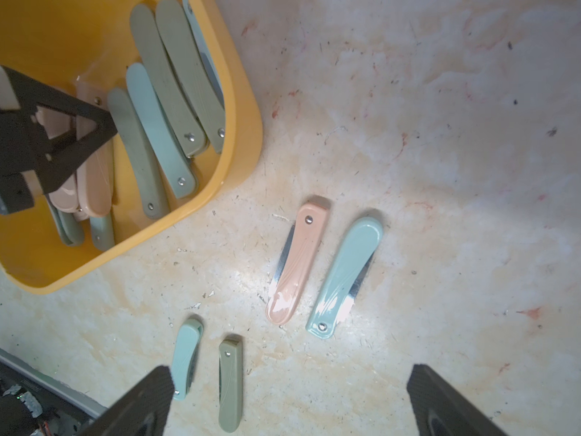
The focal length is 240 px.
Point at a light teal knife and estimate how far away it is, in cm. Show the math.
Pixel: (349, 265)
Opposite edges: (319, 337), (371, 217)
Size in the image = sqrt((371 - 319)^2 + (337 - 217)^2) = 131 px
Physical size ≈ 9.8 cm
Distance = focal length * physical size / size in the image = 240 * 9.8 / 131 = 18.0 cm
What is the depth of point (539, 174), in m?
0.141
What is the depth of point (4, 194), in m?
0.122
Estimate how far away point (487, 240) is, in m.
0.155
